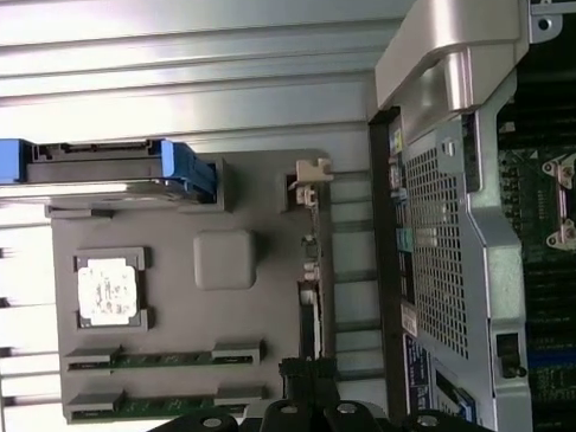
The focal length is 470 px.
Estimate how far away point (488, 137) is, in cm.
21.8
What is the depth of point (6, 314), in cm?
37.0
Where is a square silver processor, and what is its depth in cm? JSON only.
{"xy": [107, 282], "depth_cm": 34.9}
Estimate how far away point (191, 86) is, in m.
0.37
